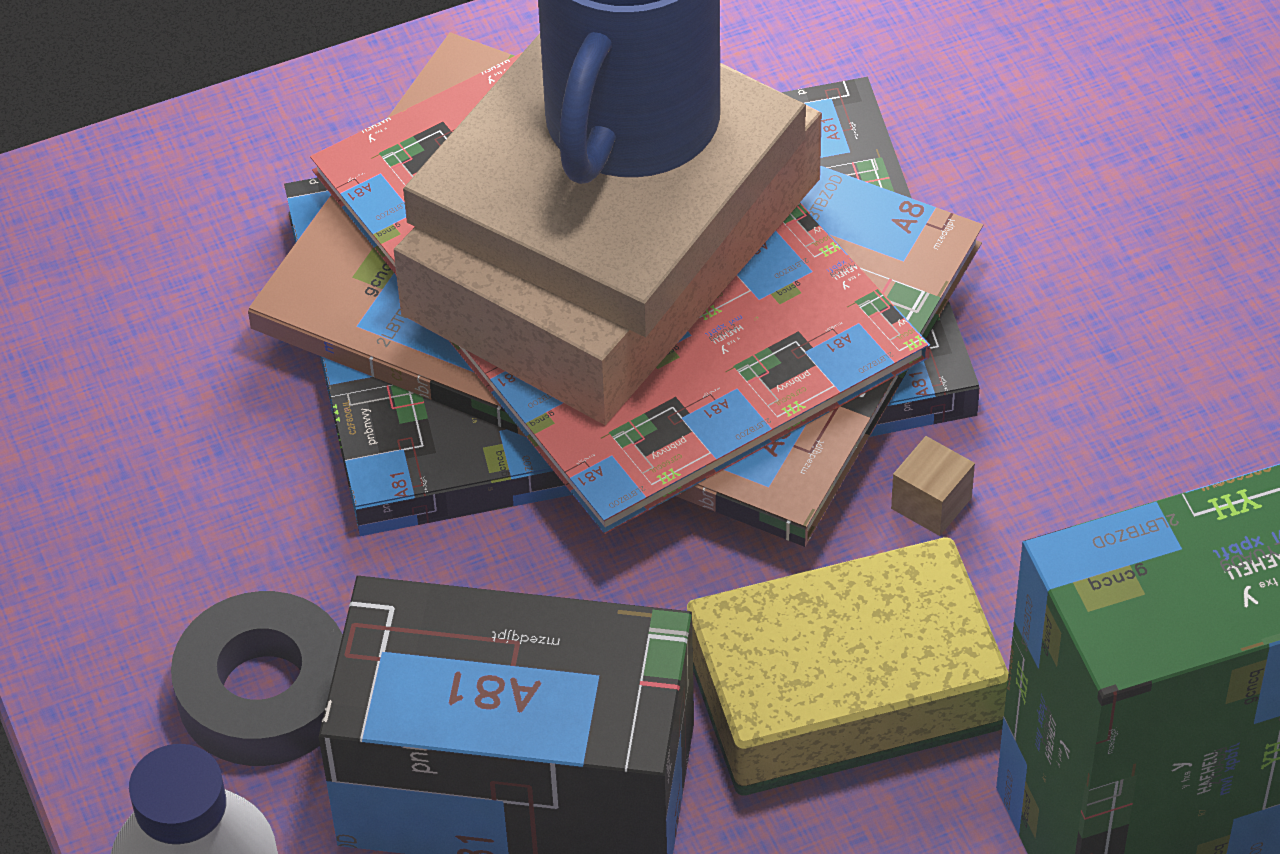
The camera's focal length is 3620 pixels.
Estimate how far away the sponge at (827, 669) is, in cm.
133.0
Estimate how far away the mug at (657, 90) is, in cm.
137.8
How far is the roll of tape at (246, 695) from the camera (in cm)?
140.7
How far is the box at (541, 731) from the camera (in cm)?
133.5
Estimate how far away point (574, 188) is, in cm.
137.8
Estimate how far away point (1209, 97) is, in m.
1.539
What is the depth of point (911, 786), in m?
1.335
